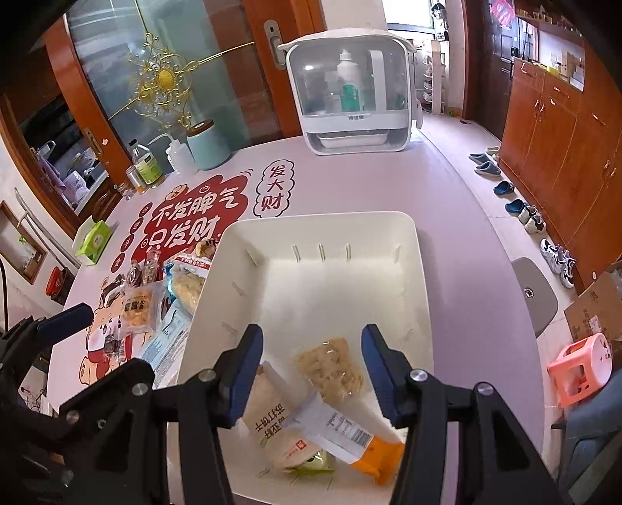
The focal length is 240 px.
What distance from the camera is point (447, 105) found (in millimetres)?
2101

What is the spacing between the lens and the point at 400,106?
386 millimetres

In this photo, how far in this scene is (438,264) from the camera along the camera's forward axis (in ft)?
1.008

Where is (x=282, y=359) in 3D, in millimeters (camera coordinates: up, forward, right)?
(-113, 274, -36)

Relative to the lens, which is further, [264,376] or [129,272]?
[129,272]

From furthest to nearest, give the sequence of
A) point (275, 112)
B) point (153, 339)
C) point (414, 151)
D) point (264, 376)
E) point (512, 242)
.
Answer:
point (512, 242) → point (275, 112) → point (414, 151) → point (153, 339) → point (264, 376)

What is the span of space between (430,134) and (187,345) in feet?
8.228

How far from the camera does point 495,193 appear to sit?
1.293 metres

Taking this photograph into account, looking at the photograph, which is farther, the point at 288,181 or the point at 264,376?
the point at 288,181

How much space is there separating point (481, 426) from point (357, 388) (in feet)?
0.668

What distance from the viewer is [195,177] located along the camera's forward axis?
607 millimetres

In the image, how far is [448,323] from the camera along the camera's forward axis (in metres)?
0.258

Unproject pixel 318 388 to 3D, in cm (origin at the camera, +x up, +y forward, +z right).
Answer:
(-12.6, 22.5, 0.8)

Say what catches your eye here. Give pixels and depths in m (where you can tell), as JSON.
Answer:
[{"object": "white sterilizer cabinet", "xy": [350, 93], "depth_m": 0.400}, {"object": "green tissue box", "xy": [91, 241]}, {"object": "white-and-orange pack", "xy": [350, 435], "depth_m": 0.179}, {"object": "white bin", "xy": [412, 249], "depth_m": 0.251}, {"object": "teal canister", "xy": [206, 146], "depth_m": 0.548}, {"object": "beige cracker pack", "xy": [272, 424], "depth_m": 0.210}]

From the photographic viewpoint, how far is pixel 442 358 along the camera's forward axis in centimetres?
23.6

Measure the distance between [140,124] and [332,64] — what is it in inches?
26.27

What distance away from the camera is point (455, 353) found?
0.235 metres

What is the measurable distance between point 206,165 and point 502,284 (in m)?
0.743
